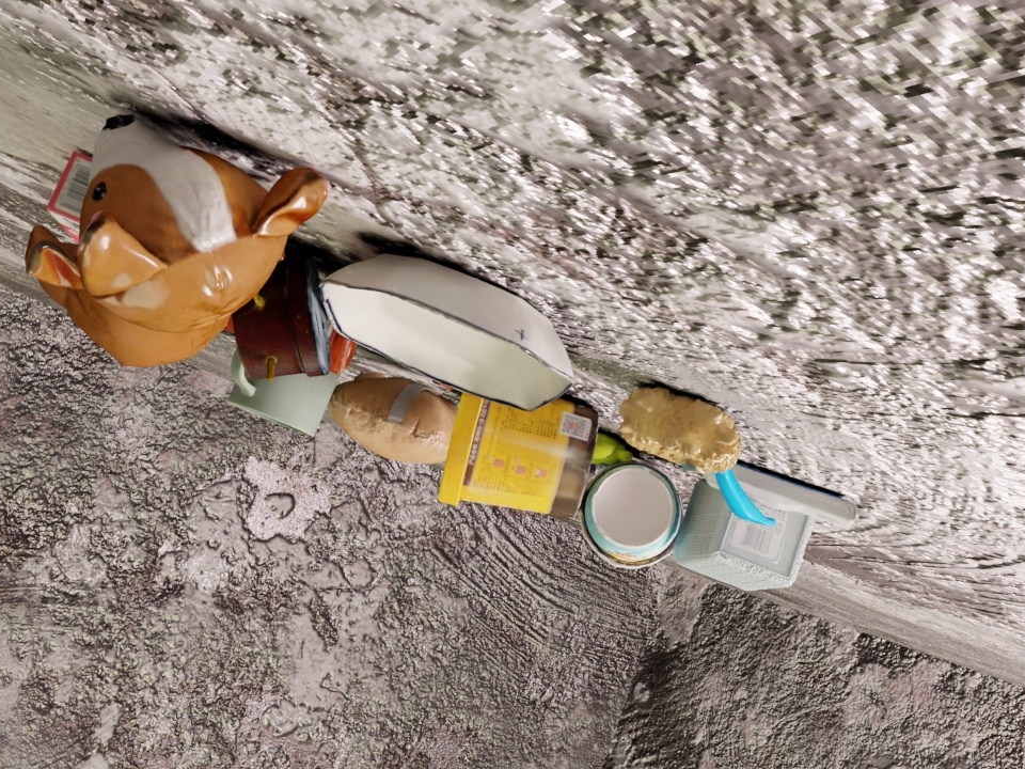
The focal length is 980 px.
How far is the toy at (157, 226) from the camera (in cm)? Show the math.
Opposite edges: (295, 168), (150, 367)
Real size across the line of sight: about 13.1 cm
Apparent size = sqrt((295 - 150)^2 + (367 - 168)^2) = 246 px
Distance = focal length * real size / apparent size = 980 * 13.1 / 246 = 52.2 cm
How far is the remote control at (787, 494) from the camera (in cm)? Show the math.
Opposite edges: (735, 475), (857, 516)
Real size across the line of sight: about 10.5 cm
Apparent size = sqrt((857 - 735)^2 + (516 - 475)^2) = 129 px
Distance = focal length * real size / apparent size = 980 * 10.5 / 129 = 79.8 cm
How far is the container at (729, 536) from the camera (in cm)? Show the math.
Opposite edges: (683, 521), (801, 562)
Real size across the line of sight: about 11.3 cm
Apparent size = sqrt((801 - 683)^2 + (562 - 521)^2) = 125 px
Distance = focal length * real size / apparent size = 980 * 11.3 / 125 = 88.6 cm
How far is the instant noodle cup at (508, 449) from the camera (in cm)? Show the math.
Opposite edges: (448, 446), (591, 463)
Real size across the line of sight: about 12.1 cm
Apparent size = sqrt((591 - 448)^2 + (463 - 446)^2) = 144 px
Distance = focal length * real size / apparent size = 980 * 12.1 / 144 = 82.3 cm
